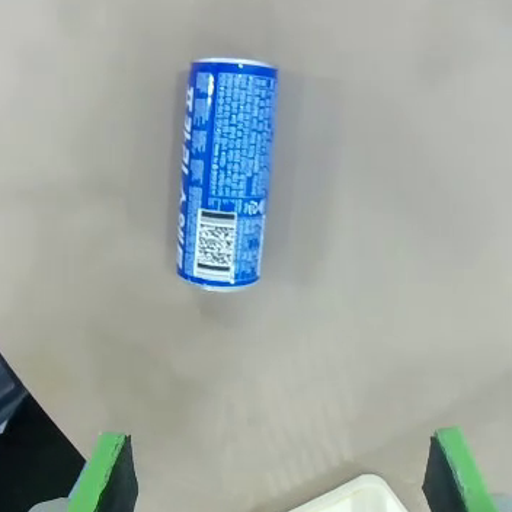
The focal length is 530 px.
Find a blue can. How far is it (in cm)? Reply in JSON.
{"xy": [232, 90], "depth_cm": 27.0}
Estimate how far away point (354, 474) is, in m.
0.395
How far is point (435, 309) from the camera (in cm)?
34.2
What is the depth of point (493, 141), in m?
0.301
